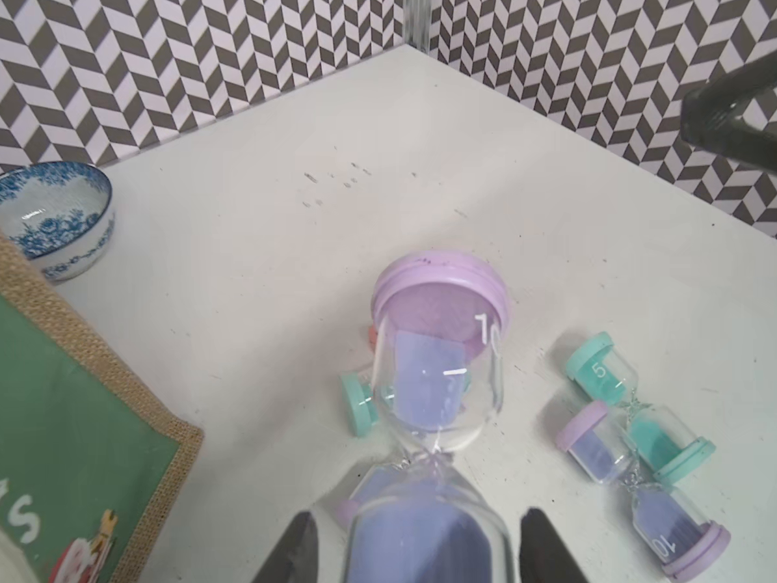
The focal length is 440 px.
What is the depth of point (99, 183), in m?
0.41
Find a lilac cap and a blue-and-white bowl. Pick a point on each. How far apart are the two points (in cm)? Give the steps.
Lilac cap: pixel (702, 555), depth ≈ 24.0 cm
Blue-and-white bowl: pixel (47, 203), depth ≈ 42.0 cm
Gap across the image ≈ 54.1 cm
Depth gap = 42.0 - 24.0 = 18.0 cm
Straight-line distance = √(gap across the image² + depth gap²) = √(54.1² + 18.0²) = 57.0 cm
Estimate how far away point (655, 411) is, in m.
0.30
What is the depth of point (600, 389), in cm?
31.4
